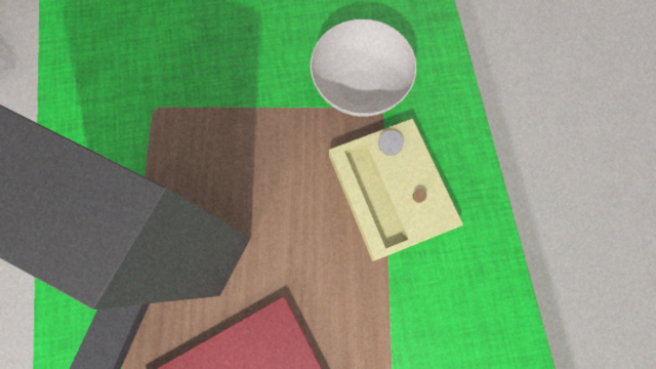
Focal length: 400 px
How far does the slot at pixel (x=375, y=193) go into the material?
1.7 cm
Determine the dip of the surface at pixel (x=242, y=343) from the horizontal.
0 deg
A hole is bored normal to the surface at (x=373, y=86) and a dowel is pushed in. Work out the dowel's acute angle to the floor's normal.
2 deg
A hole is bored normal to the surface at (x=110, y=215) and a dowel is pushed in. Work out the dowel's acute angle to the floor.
90 deg
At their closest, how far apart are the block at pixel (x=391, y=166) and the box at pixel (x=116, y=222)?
11.2 cm
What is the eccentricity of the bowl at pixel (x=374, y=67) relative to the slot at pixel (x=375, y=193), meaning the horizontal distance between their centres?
13.3 cm
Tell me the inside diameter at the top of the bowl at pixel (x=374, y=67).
10.9 cm
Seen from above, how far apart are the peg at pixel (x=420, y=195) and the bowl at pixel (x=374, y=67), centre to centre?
14.7 cm
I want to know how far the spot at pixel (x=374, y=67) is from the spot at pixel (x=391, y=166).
12.7 cm
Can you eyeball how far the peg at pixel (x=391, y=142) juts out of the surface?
0.6 cm
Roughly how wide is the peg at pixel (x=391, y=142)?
2.7 cm
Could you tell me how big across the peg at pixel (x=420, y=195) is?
1.3 cm
